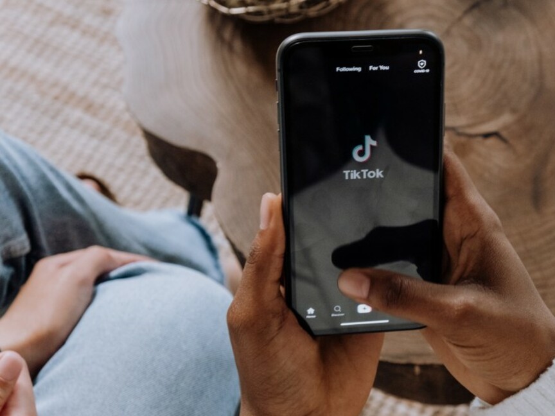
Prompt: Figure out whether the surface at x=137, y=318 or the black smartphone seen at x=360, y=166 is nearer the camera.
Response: The nearer one is the black smartphone seen at x=360, y=166.

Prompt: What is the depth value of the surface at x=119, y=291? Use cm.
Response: Roughly 66.3 centimeters.

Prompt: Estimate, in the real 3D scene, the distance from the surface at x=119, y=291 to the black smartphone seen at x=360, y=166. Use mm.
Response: Close to 199 millimeters.

